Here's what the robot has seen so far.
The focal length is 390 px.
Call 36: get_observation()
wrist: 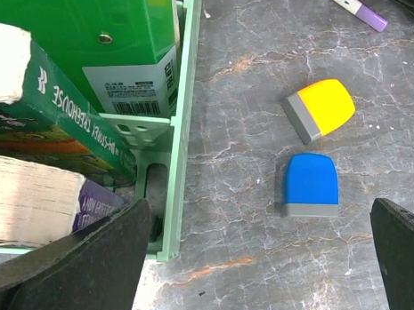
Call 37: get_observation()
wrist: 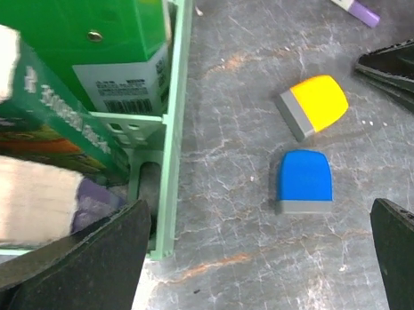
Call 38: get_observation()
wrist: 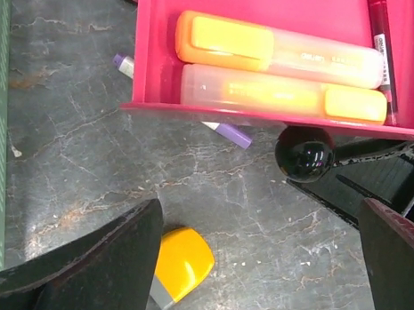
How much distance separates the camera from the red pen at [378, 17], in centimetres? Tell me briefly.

The depth is 21.6 centimeters.

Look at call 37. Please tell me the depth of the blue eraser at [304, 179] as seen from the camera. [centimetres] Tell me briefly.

Roughly 29.9 centimeters from the viewpoint.

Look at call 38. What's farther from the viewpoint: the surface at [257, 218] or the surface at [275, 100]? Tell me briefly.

It would be the surface at [257, 218].

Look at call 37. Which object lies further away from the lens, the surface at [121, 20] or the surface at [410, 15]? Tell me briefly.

Farther: the surface at [410, 15]

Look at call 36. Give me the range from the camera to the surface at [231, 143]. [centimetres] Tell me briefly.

32.6 centimeters, roughly.

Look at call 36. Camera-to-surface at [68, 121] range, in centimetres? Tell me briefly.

The surface at [68, 121] sits about 16.2 centimeters away.

